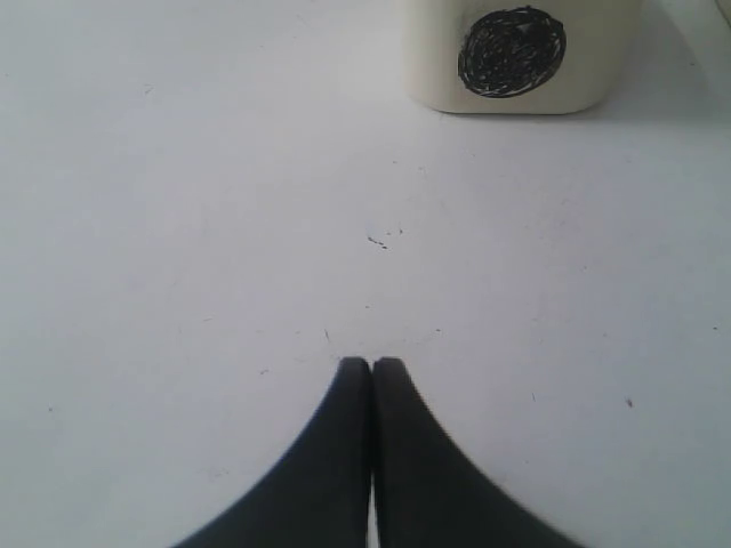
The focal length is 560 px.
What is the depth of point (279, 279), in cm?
30.2
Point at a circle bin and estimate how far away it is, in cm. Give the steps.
Position in the image: (514, 50)
Opposite edges: (404, 57), (624, 57)
Size in the image = 624 - 404 = 220 px
Physical size ~ 14.3 cm
Distance = focal length * physical size / size in the image = 560 * 14.3 / 220 = 36.4 cm
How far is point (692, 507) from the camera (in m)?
0.22
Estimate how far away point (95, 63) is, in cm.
47.3
